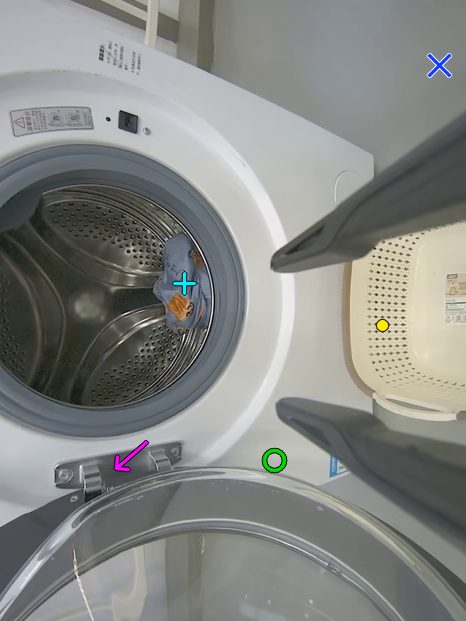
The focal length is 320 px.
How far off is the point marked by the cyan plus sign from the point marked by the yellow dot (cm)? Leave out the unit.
32.6
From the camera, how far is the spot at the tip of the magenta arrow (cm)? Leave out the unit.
33.8
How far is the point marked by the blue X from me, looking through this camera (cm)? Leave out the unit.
52.4
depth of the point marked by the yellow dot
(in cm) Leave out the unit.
52.0
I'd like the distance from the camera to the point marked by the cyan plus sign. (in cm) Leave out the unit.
51.8
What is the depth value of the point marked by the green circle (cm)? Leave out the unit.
44.0
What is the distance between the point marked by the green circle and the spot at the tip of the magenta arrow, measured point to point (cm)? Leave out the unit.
21.6
